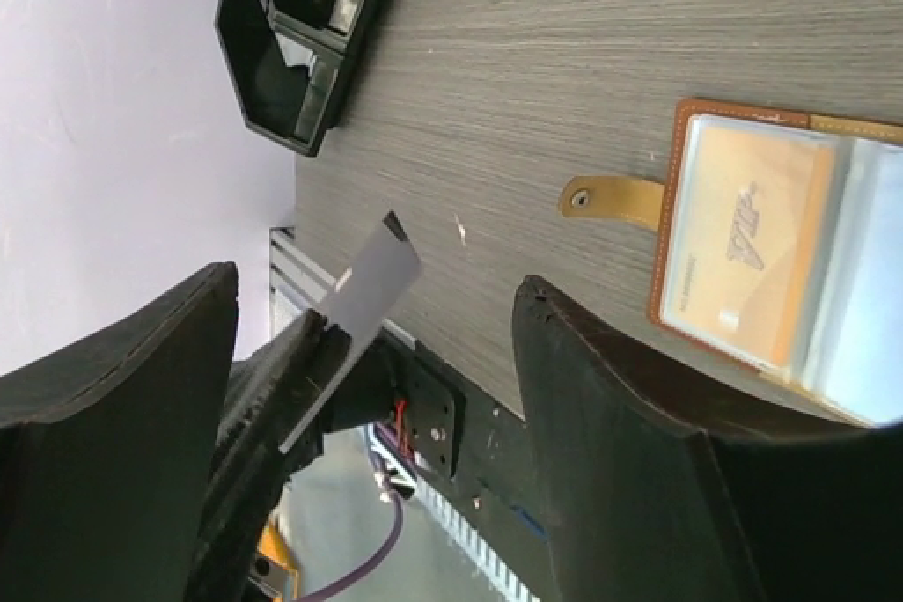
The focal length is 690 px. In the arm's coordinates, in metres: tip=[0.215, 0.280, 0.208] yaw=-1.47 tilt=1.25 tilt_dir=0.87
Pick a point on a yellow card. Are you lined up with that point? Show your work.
Yellow card: pixel (752, 199)
Spot straight below the gripper: (867, 233)
Error right in the picture ≈ -0.042 m
Error up in the picture ≈ 0.007 m
Picture right, in the arm's axes = (cos(yaw), sin(yaw)) = (cos(-1.47), sin(-1.47)) = (0.101, -0.995)
Picture up, in the arm's axes = (-sin(yaw), cos(yaw)) = (0.995, 0.101)
Move = error right * picture right + error up * picture up = -0.042 * (0.101, -0.995) + 0.007 * (0.995, 0.101) = (0.003, 0.042) m
New position = tip + move = (0.215, 0.280) + (0.003, 0.042) = (0.218, 0.322) m
Length of the move = sqrt(0.003^2 + 0.042^2) = 0.042 m
Lined up (within 0.02 m)? 0.042 >= 0.02, so no
